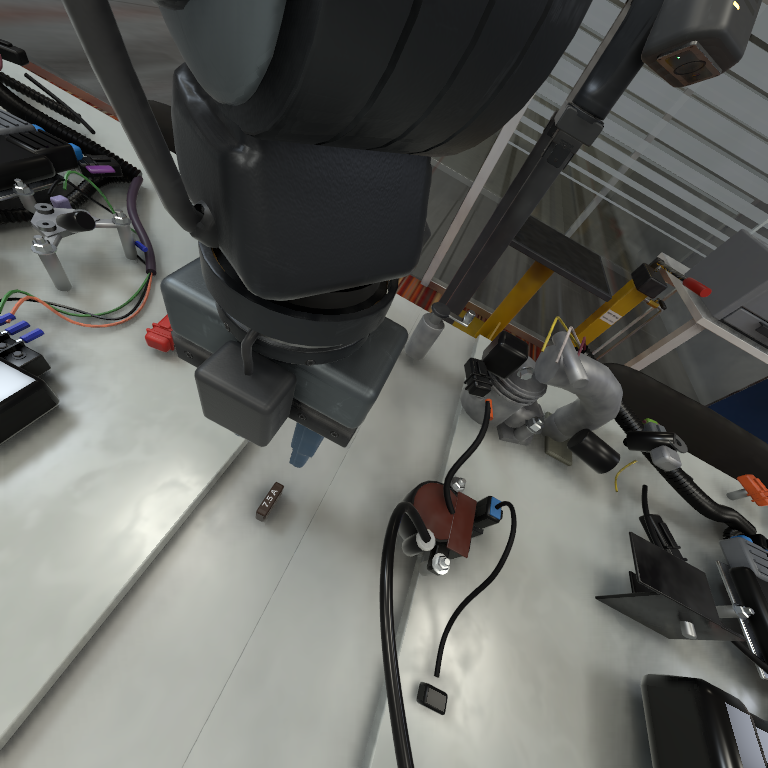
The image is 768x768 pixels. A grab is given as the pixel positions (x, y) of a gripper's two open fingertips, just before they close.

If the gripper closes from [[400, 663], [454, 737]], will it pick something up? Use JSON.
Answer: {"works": true}

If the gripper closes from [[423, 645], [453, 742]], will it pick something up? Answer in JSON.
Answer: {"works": false, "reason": "blocked"}

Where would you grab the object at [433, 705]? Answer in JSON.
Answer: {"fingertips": [[422, 729], [434, 666]]}

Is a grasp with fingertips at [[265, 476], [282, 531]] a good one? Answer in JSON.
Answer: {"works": true}

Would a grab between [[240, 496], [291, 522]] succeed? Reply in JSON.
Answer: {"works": true}

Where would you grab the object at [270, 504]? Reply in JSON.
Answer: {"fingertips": [[253, 495], [284, 513]]}

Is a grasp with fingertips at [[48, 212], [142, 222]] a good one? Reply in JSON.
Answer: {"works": false, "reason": "slips"}

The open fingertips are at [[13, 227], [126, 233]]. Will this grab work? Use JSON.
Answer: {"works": false, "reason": "blocked"}

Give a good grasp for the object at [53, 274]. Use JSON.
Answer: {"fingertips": [[19, 236], [115, 240]]}

